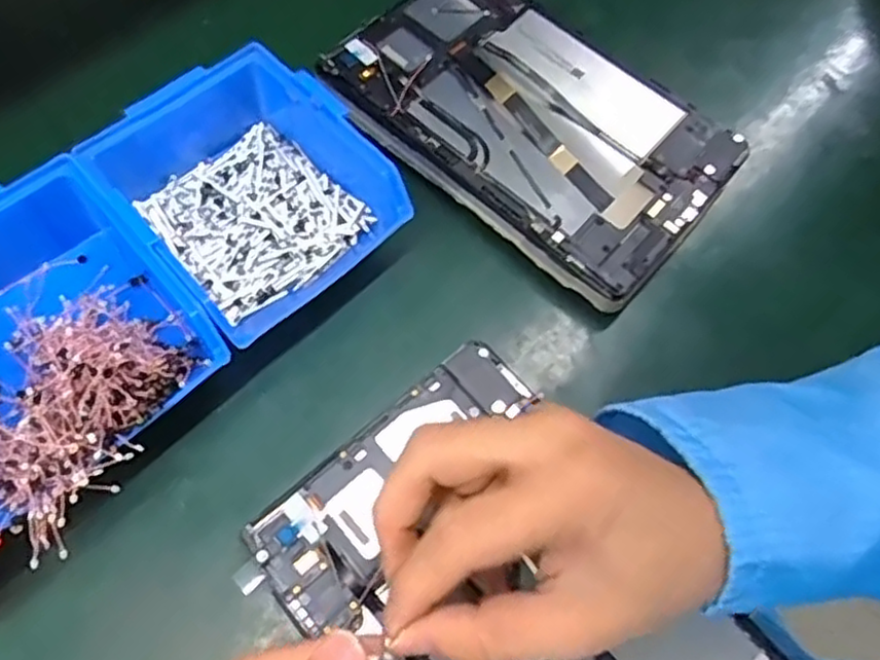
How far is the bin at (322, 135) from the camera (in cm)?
39.7
